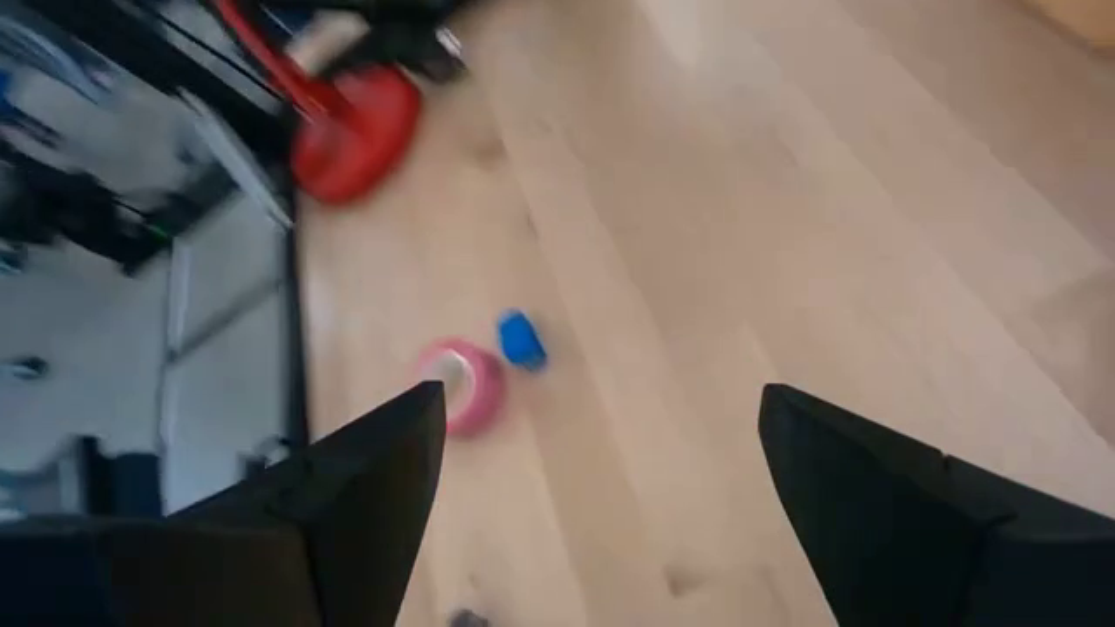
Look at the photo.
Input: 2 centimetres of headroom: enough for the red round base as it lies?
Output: no
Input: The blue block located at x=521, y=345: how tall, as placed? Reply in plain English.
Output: Its top is 2.0 centimetres up.
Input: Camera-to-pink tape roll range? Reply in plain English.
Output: I'd say 35.6 centimetres.
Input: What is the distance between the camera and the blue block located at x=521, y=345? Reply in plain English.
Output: I'd say 35.0 centimetres.
